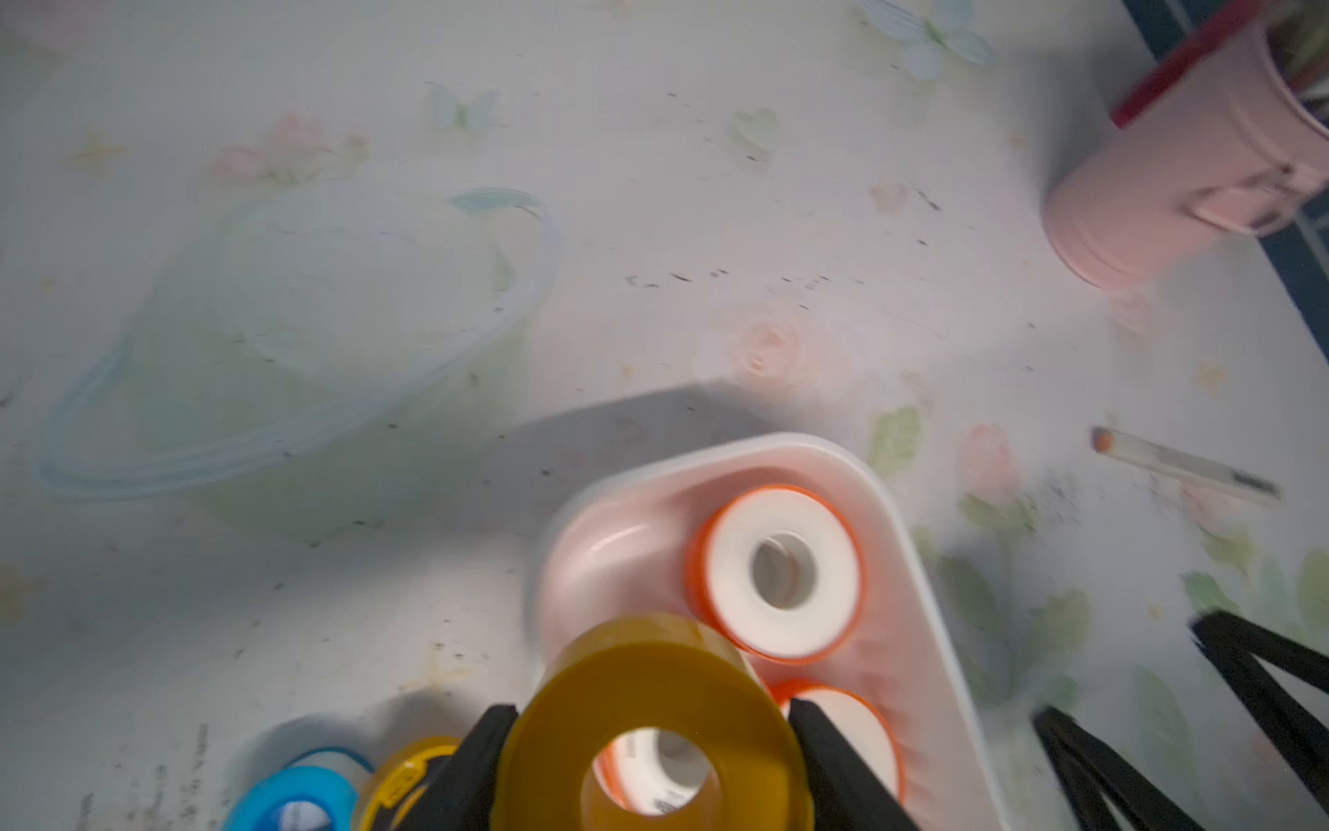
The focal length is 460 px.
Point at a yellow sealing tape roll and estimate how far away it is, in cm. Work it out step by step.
Location: (653, 670)
Opposite edges: (516, 722), (786, 722)
Apparent size = 786 − 516 = 270 px
Physical size ≈ 4.6 cm
Distance from the camera = focal length × physical size ÷ apparent size = 460 × 4.6 ÷ 270 = 7.8 cm
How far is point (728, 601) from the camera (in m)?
0.195
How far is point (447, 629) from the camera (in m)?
0.225
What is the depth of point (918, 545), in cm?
26.9
